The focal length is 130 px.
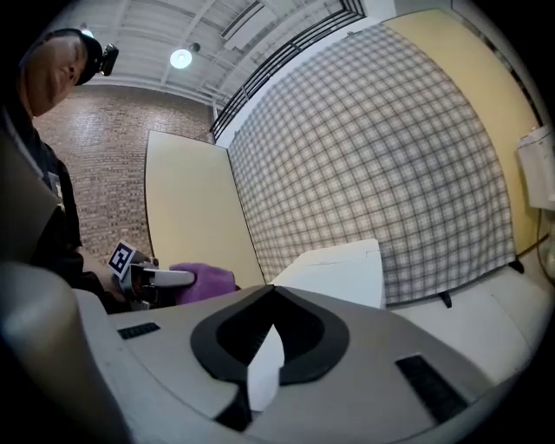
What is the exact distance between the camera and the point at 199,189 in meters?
1.041

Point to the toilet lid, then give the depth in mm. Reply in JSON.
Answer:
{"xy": [335, 269], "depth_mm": 430}

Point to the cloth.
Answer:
[209, 281]

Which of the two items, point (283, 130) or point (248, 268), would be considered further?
point (248, 268)

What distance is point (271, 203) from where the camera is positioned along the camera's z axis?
1.023 m

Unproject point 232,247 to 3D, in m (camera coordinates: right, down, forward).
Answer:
(-0.402, 0.229, 1.134)

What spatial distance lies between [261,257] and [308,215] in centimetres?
64.6

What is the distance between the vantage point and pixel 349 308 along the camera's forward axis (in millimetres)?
61

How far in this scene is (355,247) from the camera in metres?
0.533

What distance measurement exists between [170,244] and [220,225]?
448 mm

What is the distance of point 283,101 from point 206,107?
4.050 meters

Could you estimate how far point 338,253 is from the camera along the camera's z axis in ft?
1.792

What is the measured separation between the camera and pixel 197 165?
3.532 feet

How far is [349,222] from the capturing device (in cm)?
66.0

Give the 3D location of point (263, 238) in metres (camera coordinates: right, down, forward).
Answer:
(-0.128, 0.150, 1.156)

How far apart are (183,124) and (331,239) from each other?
3958 millimetres

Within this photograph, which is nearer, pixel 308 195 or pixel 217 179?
pixel 308 195

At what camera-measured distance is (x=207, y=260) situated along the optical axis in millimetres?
930

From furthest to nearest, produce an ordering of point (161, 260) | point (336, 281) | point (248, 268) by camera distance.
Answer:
point (248, 268)
point (161, 260)
point (336, 281)
